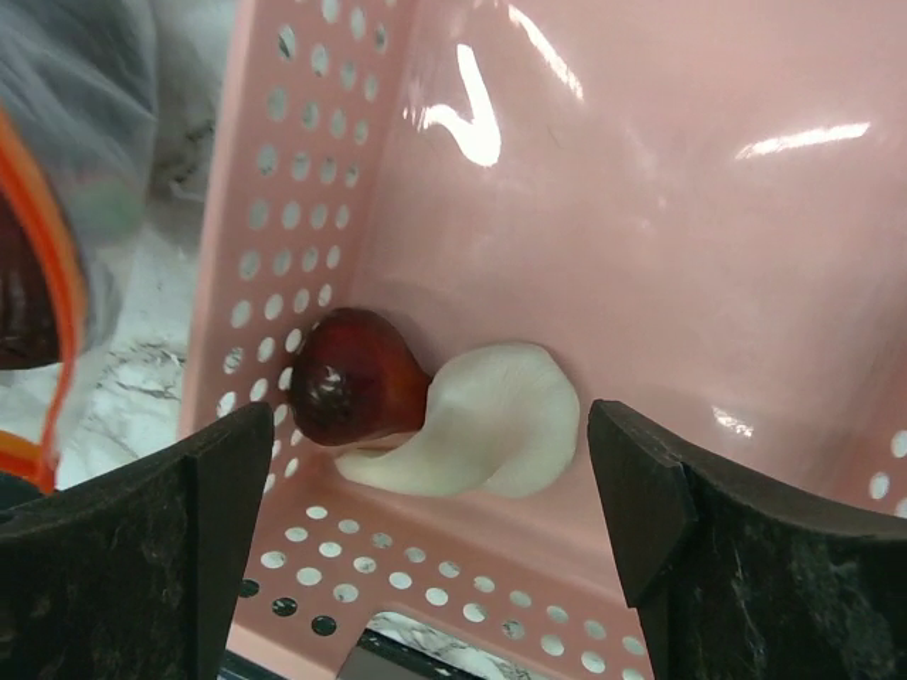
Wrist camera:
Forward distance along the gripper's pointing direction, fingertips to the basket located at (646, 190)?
3.1 inches.
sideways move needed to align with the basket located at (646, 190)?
2.9 inches to the right.
